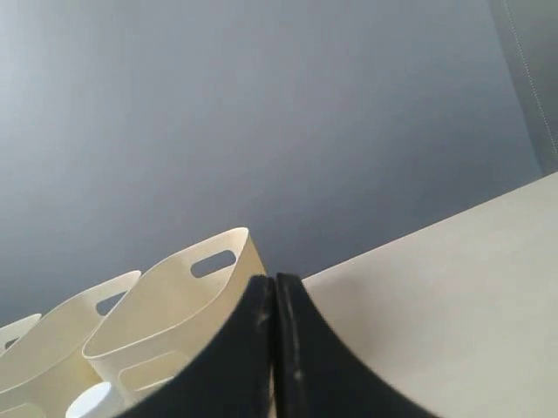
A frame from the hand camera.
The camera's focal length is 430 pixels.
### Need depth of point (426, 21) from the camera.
It's about 856 millimetres away.

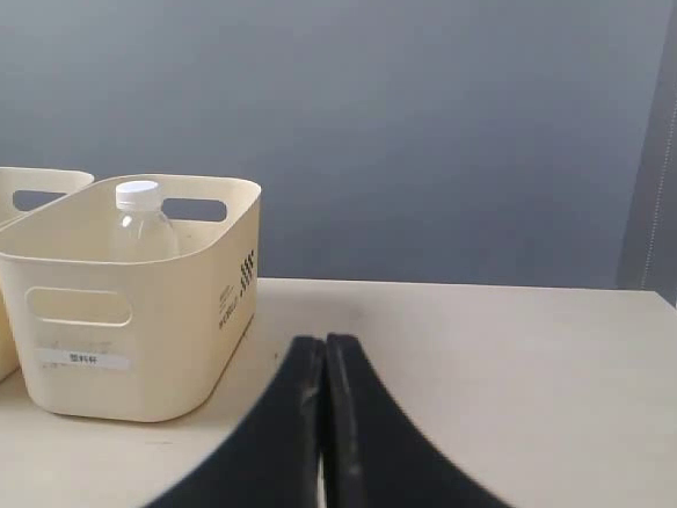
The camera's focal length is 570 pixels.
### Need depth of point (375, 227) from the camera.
It's about 959 millimetres away.

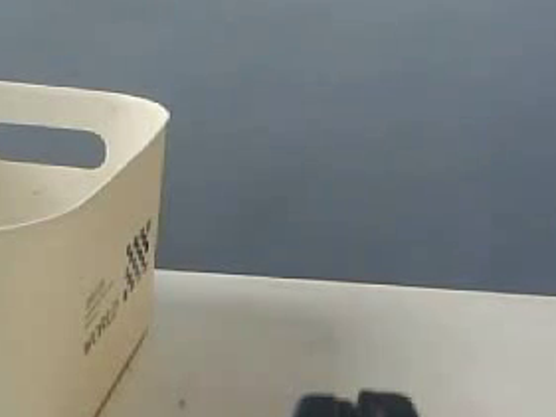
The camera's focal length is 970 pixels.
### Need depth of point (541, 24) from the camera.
It's about 888 millimetres away.

